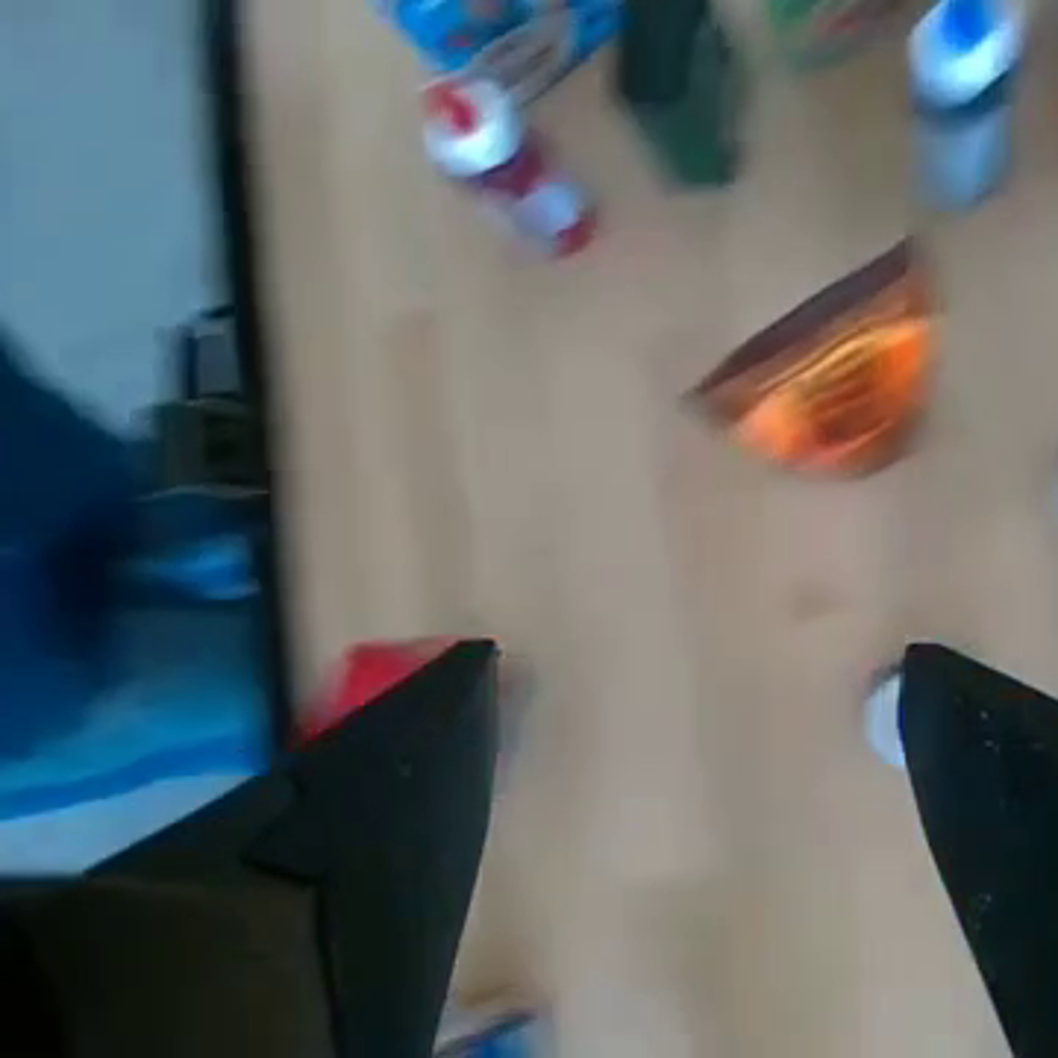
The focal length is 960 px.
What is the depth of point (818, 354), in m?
0.292
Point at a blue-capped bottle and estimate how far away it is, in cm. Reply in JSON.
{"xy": [959, 163], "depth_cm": 34.2}
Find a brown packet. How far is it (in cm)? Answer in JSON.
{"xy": [815, 392], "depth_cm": 31.2}
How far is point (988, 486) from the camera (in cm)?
36.5
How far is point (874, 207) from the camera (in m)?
0.390
